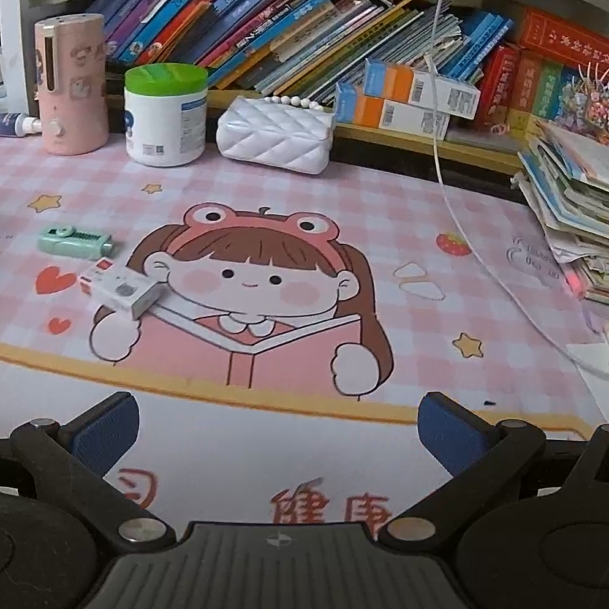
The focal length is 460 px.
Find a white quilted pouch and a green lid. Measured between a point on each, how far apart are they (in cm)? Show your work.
White quilted pouch: at (260, 131), depth ≈ 47.2 cm
Green lid: at (154, 78), depth ≈ 43.7 cm
Difference in the image plane ≈ 12.3 cm
Depth difference = 47.2 − 43.7 = 3.5 cm
Straight-line distance = √(difference in the image plane² + depth difference²) = √(12.3² + 3.5²) = 12.8 cm
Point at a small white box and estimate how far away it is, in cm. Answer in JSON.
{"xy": [120, 288], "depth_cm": 31.3}
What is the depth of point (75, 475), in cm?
6.8
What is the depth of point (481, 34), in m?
0.50
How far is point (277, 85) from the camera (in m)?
0.58
